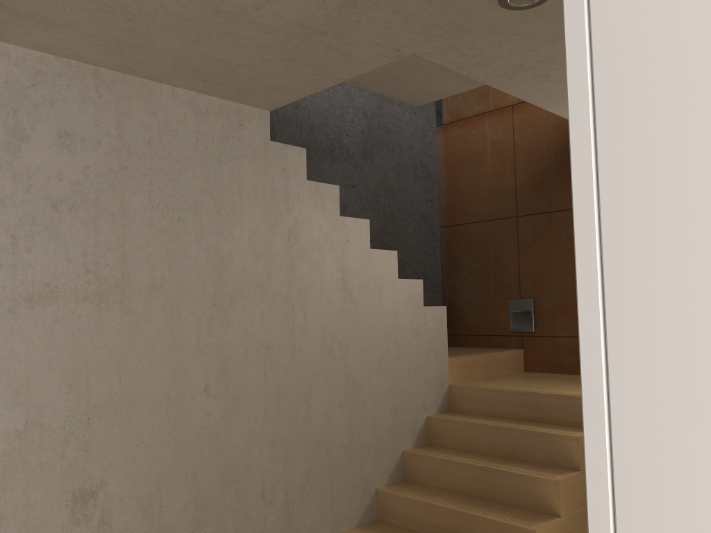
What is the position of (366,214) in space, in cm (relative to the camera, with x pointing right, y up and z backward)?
(9, 42, -493)

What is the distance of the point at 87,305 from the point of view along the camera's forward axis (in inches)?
101

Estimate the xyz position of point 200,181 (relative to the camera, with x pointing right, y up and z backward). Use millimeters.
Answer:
(-748, 410, -2970)

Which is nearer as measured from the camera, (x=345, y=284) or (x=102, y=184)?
(x=102, y=184)

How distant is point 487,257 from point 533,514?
2471mm

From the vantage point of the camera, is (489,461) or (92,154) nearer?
(92,154)

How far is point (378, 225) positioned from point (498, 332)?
1.35 m

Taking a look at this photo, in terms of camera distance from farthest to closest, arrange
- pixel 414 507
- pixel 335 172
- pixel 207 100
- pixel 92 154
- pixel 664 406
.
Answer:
pixel 335 172
pixel 414 507
pixel 207 100
pixel 92 154
pixel 664 406

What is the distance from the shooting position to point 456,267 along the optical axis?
545 cm

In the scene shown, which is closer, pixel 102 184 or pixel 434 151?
pixel 102 184

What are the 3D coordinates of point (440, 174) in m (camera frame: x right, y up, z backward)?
(0.77, 0.84, -5.61)

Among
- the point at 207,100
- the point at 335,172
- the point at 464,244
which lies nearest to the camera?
the point at 207,100

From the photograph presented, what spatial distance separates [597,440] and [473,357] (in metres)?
4.08

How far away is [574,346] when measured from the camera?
4.65 metres

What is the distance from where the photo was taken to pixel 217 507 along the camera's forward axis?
115 inches

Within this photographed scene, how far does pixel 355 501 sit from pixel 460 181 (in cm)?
298

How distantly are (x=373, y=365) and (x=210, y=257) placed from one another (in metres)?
1.28

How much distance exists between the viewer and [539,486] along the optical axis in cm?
320

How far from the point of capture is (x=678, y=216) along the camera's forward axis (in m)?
0.43

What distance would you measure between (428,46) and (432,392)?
2367 millimetres

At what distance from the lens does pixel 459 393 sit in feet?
13.7

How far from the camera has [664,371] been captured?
43 centimetres

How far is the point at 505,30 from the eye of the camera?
2389mm
